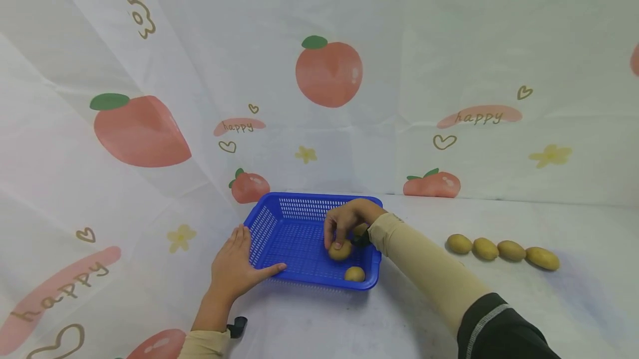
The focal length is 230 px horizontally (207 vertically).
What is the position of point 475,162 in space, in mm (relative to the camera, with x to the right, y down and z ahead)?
(393, -48, 599)

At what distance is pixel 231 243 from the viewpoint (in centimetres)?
53.6

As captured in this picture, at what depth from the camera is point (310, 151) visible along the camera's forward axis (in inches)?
27.41

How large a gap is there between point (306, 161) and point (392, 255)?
1.338ft

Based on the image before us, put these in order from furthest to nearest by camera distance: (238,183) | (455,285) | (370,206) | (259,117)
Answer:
(238,183)
(259,117)
(370,206)
(455,285)

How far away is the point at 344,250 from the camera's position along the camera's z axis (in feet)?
1.778

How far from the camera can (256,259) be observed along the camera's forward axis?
24.00 inches

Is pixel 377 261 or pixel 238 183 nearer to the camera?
pixel 377 261

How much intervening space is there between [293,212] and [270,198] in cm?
8.7

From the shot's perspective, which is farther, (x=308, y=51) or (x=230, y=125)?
(x=230, y=125)

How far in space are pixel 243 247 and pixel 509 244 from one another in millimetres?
592

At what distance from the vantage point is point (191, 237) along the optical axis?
0.557m

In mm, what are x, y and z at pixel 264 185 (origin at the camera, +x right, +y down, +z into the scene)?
(-205, 25, 821)

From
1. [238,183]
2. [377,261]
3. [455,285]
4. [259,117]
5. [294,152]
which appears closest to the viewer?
[455,285]

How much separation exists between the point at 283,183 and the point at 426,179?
18.31 inches

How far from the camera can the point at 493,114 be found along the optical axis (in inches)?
19.81

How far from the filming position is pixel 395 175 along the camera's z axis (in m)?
0.688

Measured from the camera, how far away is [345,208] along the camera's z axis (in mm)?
525

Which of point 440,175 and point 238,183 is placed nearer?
point 440,175

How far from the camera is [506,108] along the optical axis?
0.489m

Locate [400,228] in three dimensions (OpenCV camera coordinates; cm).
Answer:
(14.3, 10.1, 43.0)

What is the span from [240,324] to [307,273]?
0.582 ft

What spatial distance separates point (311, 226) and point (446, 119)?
0.472 m
